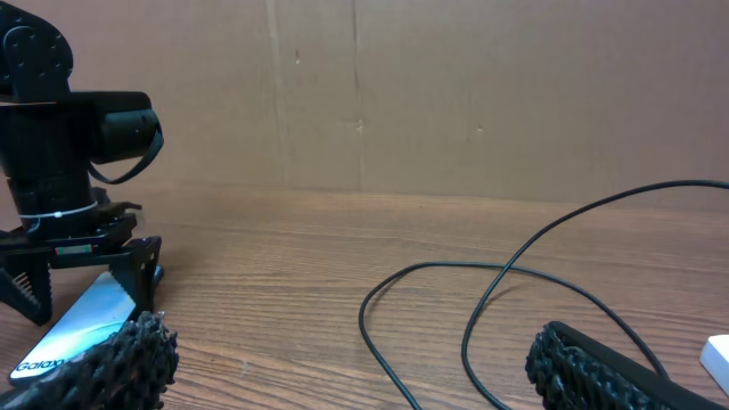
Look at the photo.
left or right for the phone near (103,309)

left

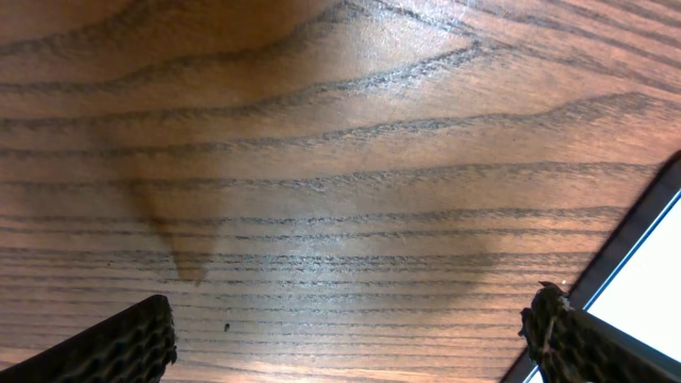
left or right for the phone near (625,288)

right

